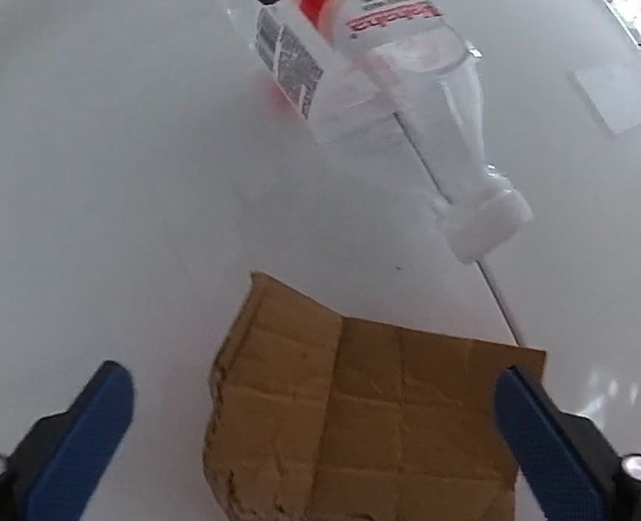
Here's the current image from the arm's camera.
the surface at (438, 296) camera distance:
161 mm.
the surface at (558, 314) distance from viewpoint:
168 mm.
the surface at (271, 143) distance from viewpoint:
167 mm.
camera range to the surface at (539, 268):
172 mm.
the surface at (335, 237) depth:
160 mm.
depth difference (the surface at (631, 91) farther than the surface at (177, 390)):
84 mm.
